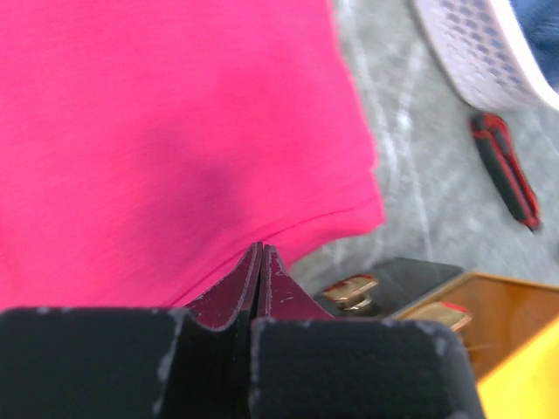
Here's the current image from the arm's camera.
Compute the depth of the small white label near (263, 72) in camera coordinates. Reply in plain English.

The camera can't see the small white label from here.

Point to a pink cloth, then give the depth in centimeters.

(175, 131), 19.9 cm

